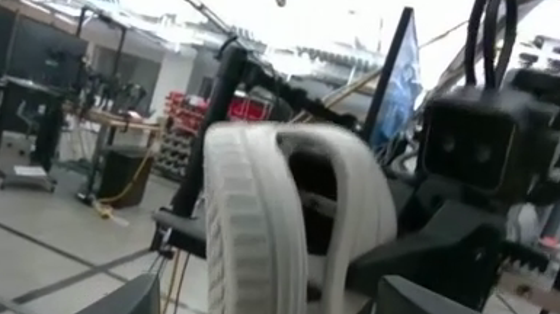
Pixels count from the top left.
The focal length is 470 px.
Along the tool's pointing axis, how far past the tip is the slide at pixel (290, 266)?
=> The slide at pixel (290, 266) is 2.7 centimetres ahead.
